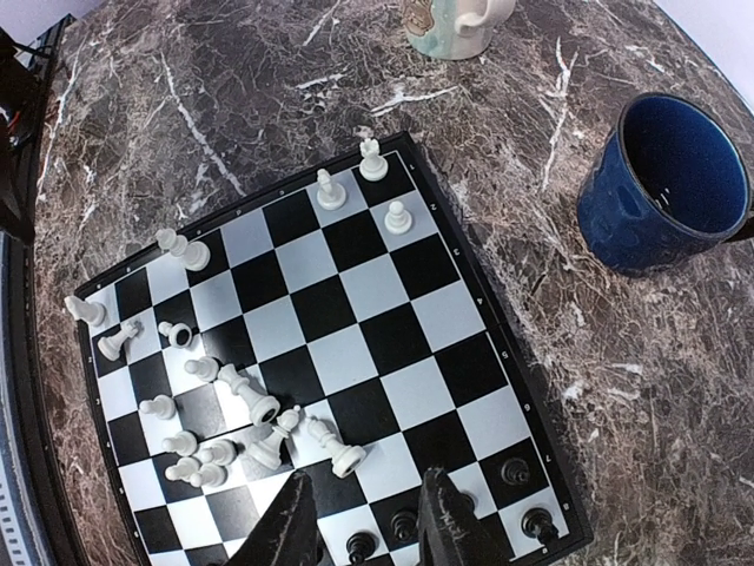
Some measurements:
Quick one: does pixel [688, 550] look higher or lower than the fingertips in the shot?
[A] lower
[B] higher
A
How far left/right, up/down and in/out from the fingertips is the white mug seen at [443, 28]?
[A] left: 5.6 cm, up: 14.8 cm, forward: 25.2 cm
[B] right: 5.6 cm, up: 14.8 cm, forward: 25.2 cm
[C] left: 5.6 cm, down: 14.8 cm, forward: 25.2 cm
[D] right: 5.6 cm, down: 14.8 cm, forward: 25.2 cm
B
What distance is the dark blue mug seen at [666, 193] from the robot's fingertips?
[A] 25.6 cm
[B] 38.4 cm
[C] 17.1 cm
A
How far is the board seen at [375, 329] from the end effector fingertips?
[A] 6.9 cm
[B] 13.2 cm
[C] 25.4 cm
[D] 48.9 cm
B
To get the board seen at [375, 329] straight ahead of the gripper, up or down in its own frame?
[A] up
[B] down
B
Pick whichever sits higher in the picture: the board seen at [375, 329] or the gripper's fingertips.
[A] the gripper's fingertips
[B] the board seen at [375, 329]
B
